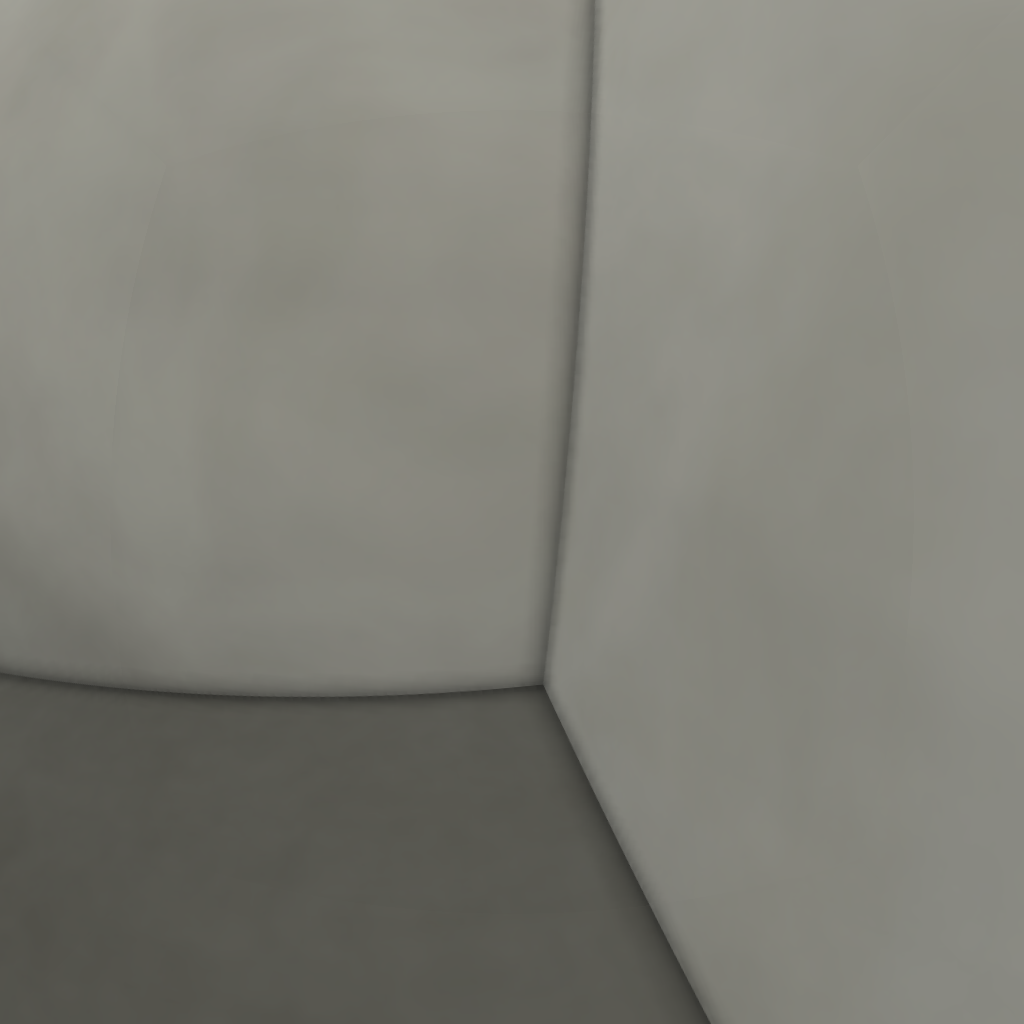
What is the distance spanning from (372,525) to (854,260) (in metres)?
0.561

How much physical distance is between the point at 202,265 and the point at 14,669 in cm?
73.1

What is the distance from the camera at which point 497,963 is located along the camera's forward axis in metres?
0.331

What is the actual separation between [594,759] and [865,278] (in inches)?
21.57

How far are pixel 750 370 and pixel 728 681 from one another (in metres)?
0.211

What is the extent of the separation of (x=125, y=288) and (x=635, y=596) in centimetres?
67.1

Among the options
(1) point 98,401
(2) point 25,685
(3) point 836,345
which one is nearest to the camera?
(3) point 836,345

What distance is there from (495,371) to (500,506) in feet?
0.554

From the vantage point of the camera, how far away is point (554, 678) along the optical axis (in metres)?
0.701

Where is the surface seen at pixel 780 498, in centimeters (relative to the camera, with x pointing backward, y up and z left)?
(-27.6, 0.8, -16.0)

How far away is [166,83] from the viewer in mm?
364

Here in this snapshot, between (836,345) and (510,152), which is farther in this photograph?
(510,152)

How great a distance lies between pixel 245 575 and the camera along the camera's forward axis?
595mm

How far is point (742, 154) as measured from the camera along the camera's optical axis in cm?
26.8

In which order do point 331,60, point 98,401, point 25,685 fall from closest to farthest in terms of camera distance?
point 331,60 → point 98,401 → point 25,685

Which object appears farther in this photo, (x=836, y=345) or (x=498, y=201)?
(x=498, y=201)

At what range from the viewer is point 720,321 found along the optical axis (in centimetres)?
32.3

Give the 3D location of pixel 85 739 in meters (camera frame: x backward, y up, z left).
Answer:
(-0.482, -0.314, 0.588)

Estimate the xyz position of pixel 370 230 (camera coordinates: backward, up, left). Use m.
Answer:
(-0.501, 0.317, 0.159)

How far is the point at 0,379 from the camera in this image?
0.421 m

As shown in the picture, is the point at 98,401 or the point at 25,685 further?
the point at 25,685

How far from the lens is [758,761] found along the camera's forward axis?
11.03 inches

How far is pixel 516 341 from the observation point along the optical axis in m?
0.582
